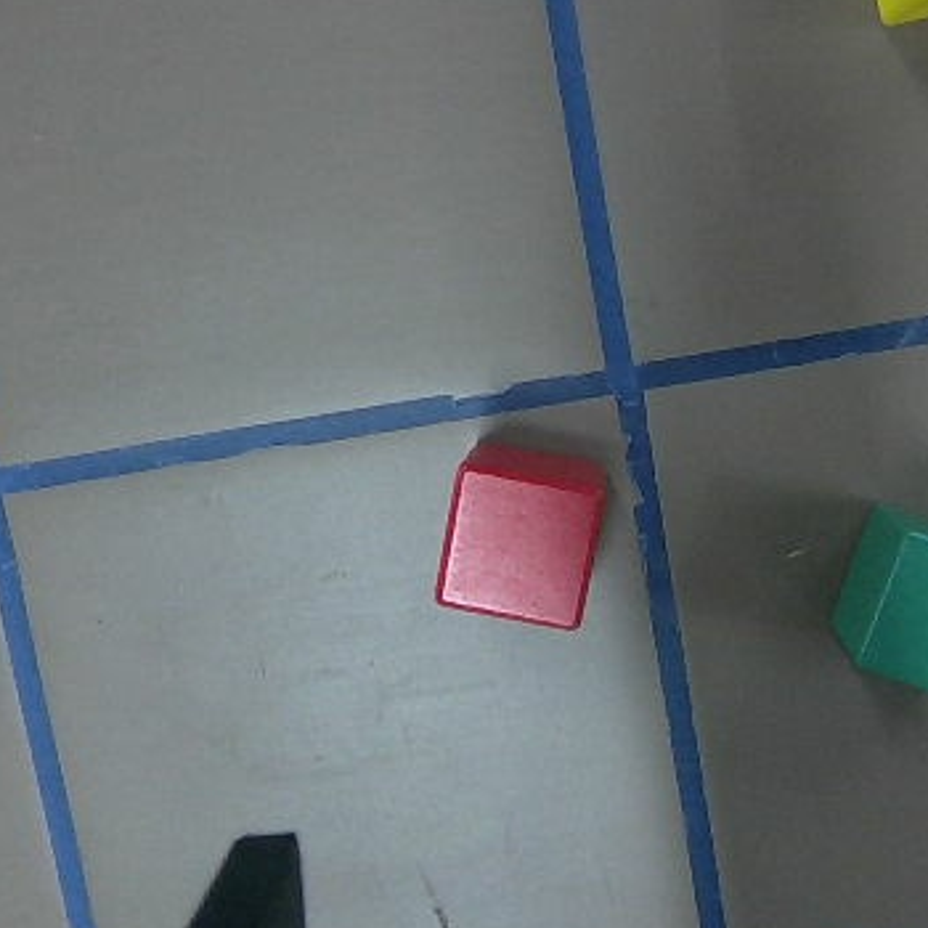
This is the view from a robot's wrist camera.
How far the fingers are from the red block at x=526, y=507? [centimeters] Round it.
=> 24
